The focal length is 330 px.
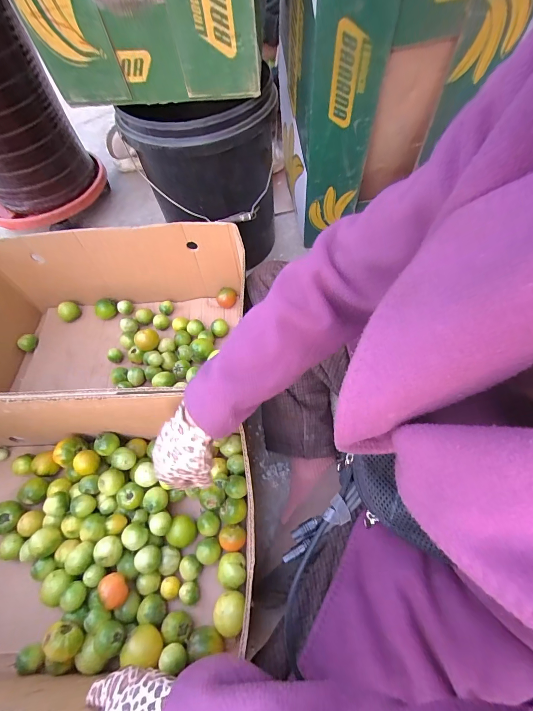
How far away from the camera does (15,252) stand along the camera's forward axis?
65.9cm

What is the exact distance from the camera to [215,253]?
67.8 centimetres

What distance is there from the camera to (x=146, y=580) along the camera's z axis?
47.7 cm

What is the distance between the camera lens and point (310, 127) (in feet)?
2.174

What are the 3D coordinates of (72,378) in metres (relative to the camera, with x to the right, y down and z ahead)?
(-0.405, 0.049, 0.682)

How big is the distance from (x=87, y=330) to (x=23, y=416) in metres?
0.284

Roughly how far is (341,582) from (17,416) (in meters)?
0.511

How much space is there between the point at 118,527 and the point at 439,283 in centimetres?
55.3

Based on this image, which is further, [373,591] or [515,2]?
[515,2]

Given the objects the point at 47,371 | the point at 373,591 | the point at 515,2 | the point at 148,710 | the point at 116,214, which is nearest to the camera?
the point at 148,710

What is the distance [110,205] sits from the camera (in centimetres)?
102.1

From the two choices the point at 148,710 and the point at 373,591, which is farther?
the point at 373,591

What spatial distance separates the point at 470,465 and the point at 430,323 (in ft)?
0.219

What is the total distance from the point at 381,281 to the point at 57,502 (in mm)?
570

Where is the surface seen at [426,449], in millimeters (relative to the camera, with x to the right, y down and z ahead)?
(84, 49, 171)

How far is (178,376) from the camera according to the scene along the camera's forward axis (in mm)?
658

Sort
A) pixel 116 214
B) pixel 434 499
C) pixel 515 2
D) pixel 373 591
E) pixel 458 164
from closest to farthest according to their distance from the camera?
pixel 434 499 → pixel 458 164 → pixel 373 591 → pixel 515 2 → pixel 116 214

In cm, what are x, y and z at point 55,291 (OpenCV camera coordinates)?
(-47.9, -14.6, 74.2)

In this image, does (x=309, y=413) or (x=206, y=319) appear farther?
(x=206, y=319)

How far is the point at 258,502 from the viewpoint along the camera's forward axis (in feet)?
1.820

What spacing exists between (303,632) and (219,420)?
23.1cm

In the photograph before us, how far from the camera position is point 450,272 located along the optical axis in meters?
0.162

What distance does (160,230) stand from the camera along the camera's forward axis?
61.9cm
